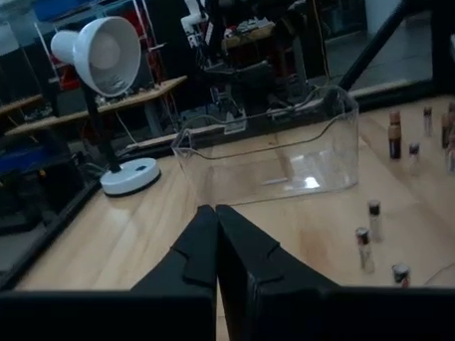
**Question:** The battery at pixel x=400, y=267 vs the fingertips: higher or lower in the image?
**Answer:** Lower.

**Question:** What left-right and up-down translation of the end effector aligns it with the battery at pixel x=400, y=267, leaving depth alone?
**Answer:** 6 inches to the right; 4 inches down.

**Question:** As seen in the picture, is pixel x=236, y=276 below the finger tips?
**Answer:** Yes.

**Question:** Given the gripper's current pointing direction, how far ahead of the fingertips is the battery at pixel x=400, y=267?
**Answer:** 4 inches.

